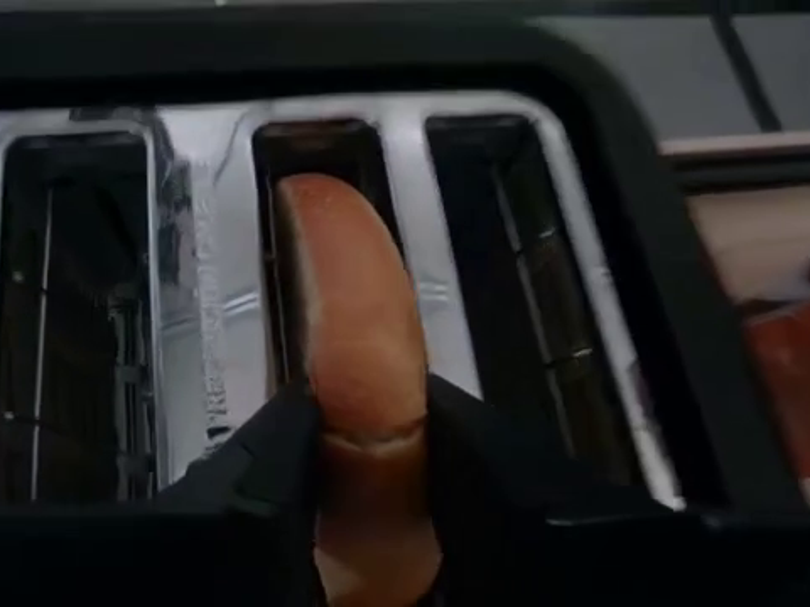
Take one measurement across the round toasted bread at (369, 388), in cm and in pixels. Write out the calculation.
Real size: about 2.0 cm
Opposite edges: (312, 394), (425, 383)
Apparent size = sqrt((425 - 312)^2 + (394 - 383)^2) = 114 px
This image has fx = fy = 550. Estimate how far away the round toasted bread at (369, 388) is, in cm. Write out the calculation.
Distance from the camera = focal length * real size / apparent size = 550 * 2.0 / 114 = 9.6 cm
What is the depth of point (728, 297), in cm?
12.5
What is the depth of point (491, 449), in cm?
7.3
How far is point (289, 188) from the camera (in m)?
0.12
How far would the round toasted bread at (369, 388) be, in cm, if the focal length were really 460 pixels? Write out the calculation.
Distance from the camera = focal length * real size / apparent size = 460 * 2.0 / 114 = 8.1 cm
